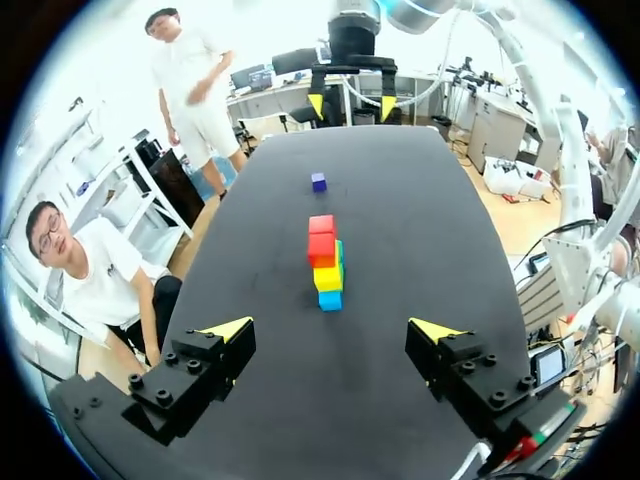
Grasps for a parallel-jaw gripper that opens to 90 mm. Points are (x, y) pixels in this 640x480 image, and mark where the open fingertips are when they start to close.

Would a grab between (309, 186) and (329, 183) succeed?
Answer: Yes

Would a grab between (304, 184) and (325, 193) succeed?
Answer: No

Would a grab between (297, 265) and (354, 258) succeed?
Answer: Yes

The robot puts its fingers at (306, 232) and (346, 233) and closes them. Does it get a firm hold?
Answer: Yes

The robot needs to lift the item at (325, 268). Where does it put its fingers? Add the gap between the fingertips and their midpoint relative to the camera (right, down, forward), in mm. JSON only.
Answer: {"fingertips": [[305, 258], [345, 255]], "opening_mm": 53, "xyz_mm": [-5, 16, 273]}

